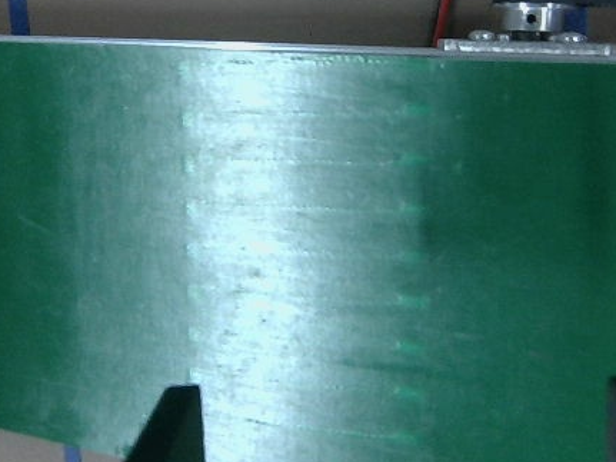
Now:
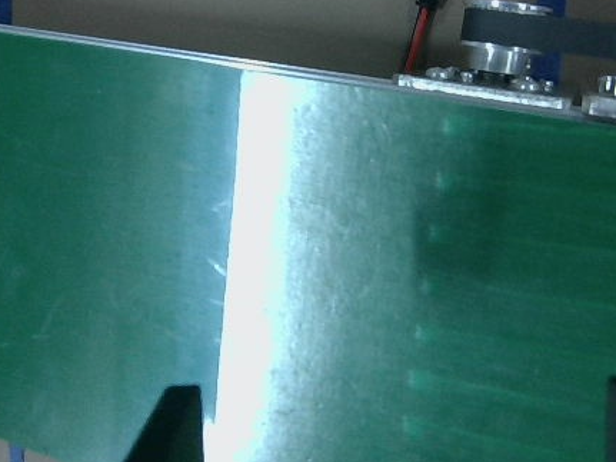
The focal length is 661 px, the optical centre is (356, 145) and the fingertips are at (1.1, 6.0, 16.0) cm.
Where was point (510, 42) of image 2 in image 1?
out of view
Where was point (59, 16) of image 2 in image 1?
[77, 26]
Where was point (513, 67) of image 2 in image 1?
[548, 24]
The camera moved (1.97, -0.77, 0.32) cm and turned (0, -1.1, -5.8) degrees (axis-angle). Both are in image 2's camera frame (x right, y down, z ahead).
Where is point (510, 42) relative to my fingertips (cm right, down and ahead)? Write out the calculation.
In image 1: out of view, so can't triangulate
Depth by eye: about 19.8 cm
Right of the camera = (x - centre x) * depth / focal length = (510 - 356) * 19.8 / 661 = 4.6 cm
Down from the camera = (y - centre y) * depth / focal length = (42 - 145) * 19.8 / 661 = -3.1 cm
Offset = (right, down, depth) - fingertips = (4.6, -3.1, 19.8) - (1.1, 6.0, 16.0) = (3.5, -9.1, 3.8) cm
Between the fingers? no
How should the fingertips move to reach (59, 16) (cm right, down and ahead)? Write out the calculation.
In image 1: (77, 26)
Lens distortion: small
Without the rotation = (77, 26) rotated by (0, 1.1, 5.8) degrees = (105, 0)
Disparity in x = 105 - 59 = 46 px
Pixels from centre = 105 - 356 = -251 px
Depth = (focal length * move right - pixels from centre * move ahead) / disparity = (661 * 1.97 - (-251) * 0.32) / 46 = (1302.17 - (-80.32)) / 46 = 1382.49 / 46 = 30.1 cm
Right of the camera = (x - centre x) * depth / focal length = (59 - 356) * 30.1 / 661 = -13.5 cm
Down from the camera = (y - centre y) * depth / focal length = (16 - 145) * 30.1 / 661 = -5.9 cm
Offset = (right, down, depth) - fingertips = (-13.5, -5.9, 30.1) - (1.1, 6.0, 16.0) = (-14.6, -11.9, 14.1) cm
Between the fingers? no
